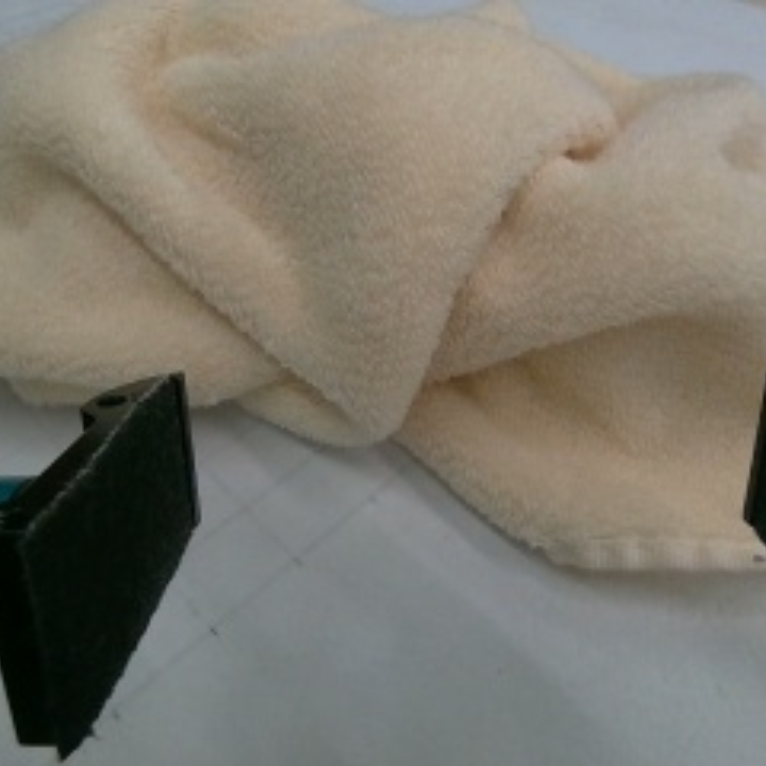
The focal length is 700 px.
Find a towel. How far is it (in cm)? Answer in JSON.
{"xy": [442, 288], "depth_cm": 14.2}
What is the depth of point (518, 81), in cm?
14.5
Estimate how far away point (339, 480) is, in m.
0.172
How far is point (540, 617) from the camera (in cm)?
14.6
